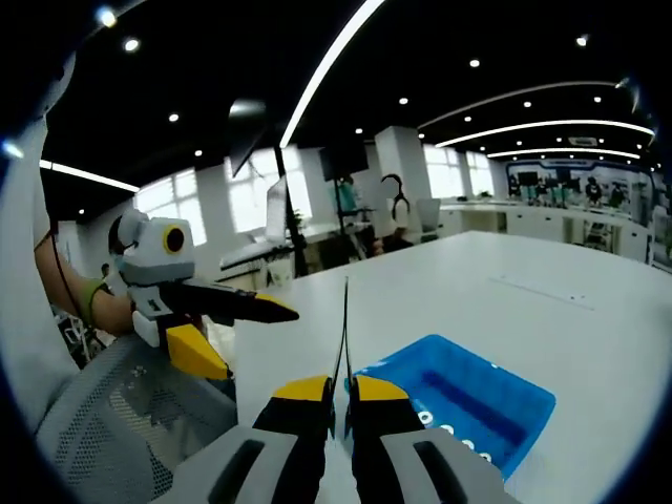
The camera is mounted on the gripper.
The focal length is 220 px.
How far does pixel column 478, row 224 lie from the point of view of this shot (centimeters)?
279cm.
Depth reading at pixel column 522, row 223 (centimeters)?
185cm.
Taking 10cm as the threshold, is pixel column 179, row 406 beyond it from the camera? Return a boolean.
True
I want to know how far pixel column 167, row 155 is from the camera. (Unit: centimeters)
267cm.
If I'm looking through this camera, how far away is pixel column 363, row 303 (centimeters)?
47cm.
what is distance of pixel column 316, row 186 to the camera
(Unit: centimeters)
416cm.
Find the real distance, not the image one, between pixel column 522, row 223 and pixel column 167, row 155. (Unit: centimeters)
542cm.
